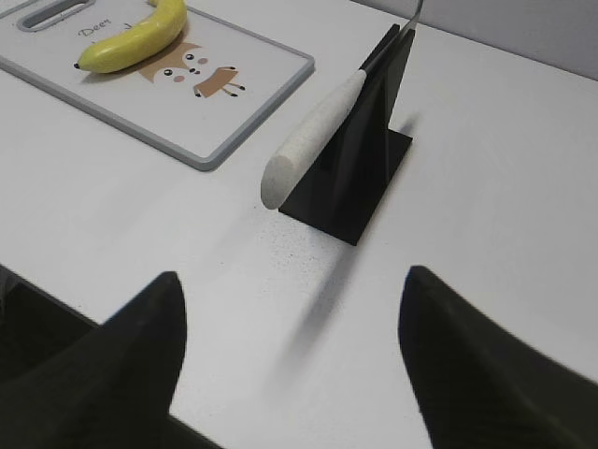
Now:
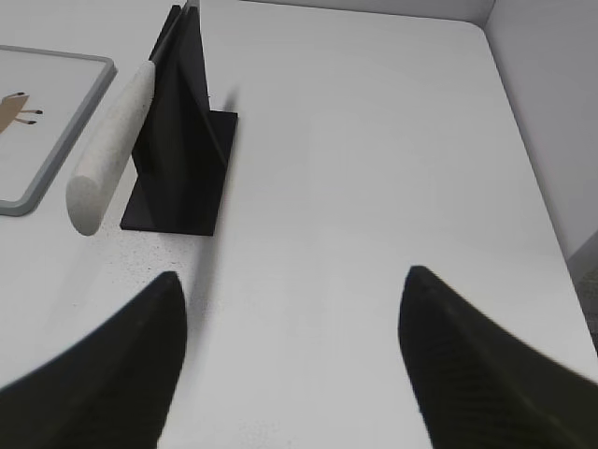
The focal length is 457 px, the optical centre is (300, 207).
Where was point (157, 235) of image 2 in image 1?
[306, 227]
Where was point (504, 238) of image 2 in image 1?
out of view
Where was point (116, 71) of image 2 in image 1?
[314, 70]
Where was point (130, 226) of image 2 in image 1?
[286, 211]
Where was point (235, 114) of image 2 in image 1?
[410, 139]
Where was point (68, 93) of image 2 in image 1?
[270, 78]
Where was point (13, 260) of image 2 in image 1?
[186, 206]
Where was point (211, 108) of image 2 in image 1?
[390, 127]
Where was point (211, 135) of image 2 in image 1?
[386, 152]
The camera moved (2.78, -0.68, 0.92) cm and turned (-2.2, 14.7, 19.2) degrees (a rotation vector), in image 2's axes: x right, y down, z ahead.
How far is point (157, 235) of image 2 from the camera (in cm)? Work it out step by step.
Same point in image 1: (306, 227)
Lens distortion: small
Corrected for the turn = (306, 227) rotated by (2.2, -14.7, -19.2) degrees = (192, 227)
Shift in x = 192 - 157 = 35 px
Pixels from centre = 192 - 300 = -108 px
Depth = (focal length * move right - pixels from centre * move ahead) / shift = (457 * 2.78 - (-108) * 0.92) / 35 = (1270.46 - (-99.36)) / 35 = 1369.82 / 35 = 39.1 cm
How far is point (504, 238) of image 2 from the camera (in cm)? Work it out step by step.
Same point in image 1: out of view, so can't triangulate
Depth ≈ 41.3 cm
